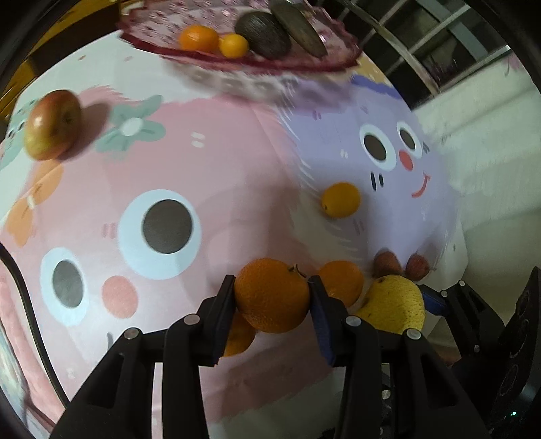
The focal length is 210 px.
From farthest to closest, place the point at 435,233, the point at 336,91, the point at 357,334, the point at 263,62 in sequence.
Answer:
the point at 435,233 → the point at 336,91 → the point at 263,62 → the point at 357,334

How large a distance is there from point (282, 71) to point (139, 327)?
8.73 inches

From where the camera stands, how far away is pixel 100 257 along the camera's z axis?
0.125 meters

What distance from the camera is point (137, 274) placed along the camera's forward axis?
0.134 meters

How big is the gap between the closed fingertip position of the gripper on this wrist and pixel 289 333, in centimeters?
6.4

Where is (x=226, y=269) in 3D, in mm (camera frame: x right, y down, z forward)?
(-33, 31, 155)

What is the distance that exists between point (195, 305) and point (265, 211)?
93 mm

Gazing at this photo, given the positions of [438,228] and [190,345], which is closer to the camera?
[190,345]

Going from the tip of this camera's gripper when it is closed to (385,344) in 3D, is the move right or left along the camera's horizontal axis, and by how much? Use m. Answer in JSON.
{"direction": "right", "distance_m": 0.047}

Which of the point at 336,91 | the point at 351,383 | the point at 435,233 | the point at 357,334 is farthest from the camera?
the point at 435,233

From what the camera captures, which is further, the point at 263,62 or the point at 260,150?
the point at 260,150

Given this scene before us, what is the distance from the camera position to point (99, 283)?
12.1 centimetres

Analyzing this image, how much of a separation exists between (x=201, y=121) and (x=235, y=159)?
0.051 meters

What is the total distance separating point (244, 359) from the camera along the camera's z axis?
0.483 ft

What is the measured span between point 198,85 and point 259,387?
0.976 feet

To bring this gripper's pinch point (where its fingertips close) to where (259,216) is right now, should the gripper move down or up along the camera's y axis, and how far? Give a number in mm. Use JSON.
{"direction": "up", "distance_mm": 45}

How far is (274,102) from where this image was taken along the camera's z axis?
0.191 m

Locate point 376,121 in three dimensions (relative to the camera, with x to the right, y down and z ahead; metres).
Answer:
(0.152, -0.152, 0.239)

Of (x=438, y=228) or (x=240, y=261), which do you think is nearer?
(x=240, y=261)

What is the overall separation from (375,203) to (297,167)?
3.91 inches

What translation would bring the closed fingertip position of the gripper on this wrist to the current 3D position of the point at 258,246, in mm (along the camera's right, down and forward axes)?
(-8, -21, 34)

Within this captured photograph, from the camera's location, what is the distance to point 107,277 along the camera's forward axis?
0.410ft

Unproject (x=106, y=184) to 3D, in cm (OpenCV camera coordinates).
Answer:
(-13.8, -3.7, 13.3)

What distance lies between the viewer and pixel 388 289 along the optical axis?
5.16 inches

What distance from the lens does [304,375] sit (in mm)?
159

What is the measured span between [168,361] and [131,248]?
0.114m

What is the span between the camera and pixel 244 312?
0.100m
